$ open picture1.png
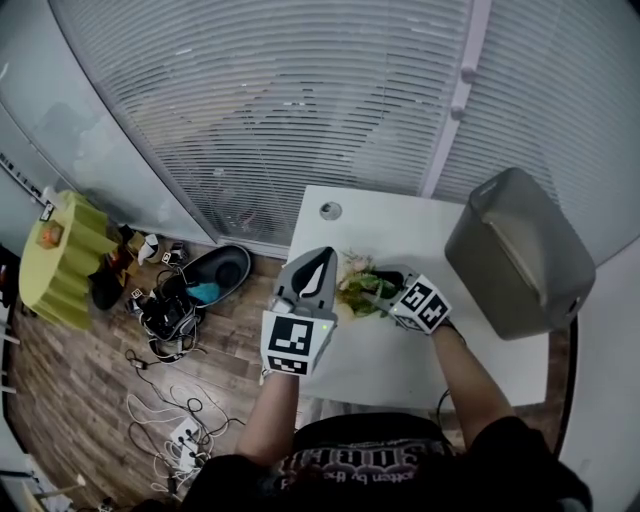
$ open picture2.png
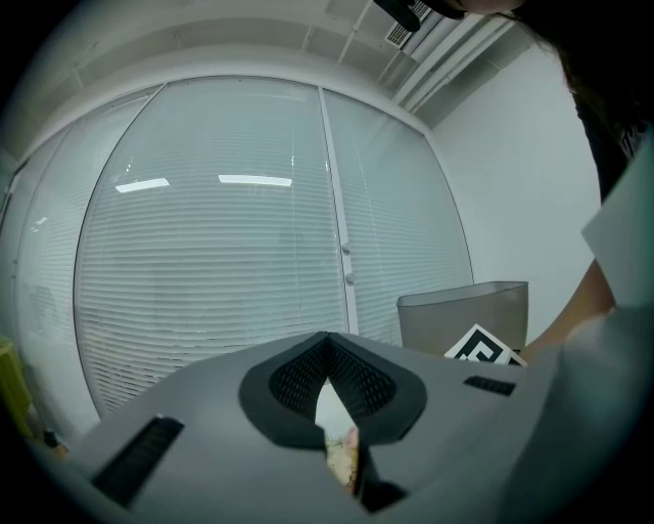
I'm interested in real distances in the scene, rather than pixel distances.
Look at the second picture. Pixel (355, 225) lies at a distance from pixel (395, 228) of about 8.5 in.
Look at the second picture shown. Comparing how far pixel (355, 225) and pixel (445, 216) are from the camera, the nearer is pixel (355, 225).
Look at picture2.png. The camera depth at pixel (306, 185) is 21.2 in.
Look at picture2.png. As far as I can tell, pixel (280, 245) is 18.3 in from the camera.
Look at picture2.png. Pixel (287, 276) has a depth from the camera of 18.0 in.
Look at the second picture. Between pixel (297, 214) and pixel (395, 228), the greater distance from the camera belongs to pixel (395, 228).
